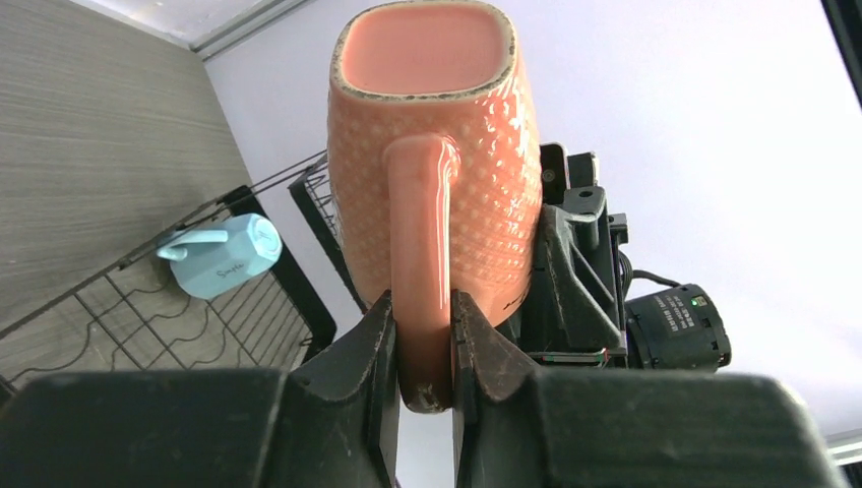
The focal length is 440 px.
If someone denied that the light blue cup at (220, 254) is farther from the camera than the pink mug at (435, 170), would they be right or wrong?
wrong

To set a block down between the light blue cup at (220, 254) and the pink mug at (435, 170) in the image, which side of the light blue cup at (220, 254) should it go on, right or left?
right

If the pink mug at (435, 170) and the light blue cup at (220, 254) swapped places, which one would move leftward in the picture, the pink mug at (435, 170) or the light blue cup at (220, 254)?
the pink mug

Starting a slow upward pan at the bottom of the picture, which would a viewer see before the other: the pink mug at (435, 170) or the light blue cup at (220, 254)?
the light blue cup

